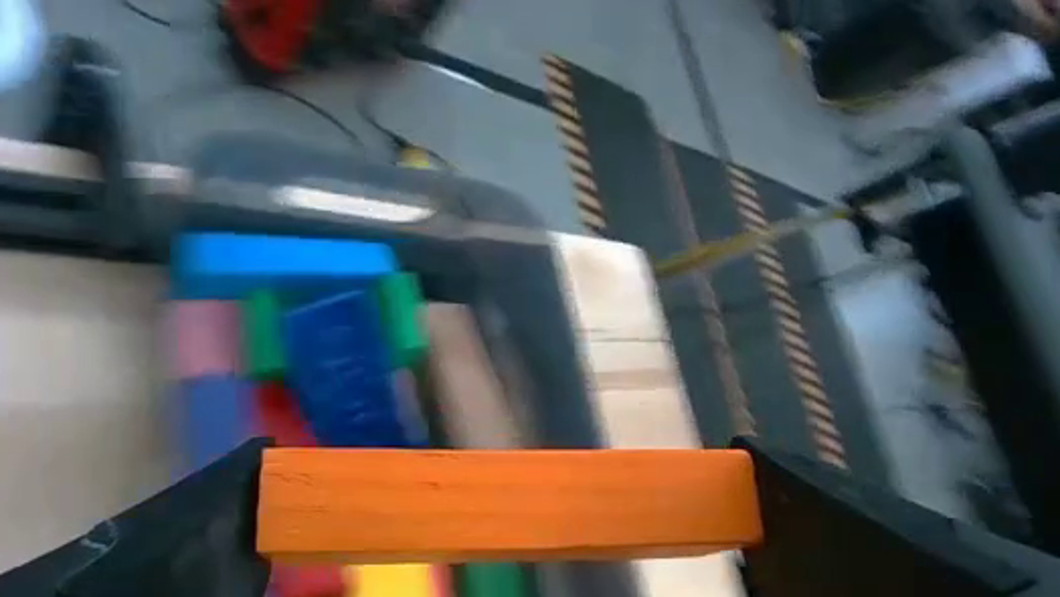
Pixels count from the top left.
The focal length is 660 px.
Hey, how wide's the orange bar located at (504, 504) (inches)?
Approximately 0.6 in.
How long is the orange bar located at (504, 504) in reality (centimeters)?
7.2 cm end to end.
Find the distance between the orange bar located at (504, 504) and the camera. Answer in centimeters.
8.9 cm from the camera.
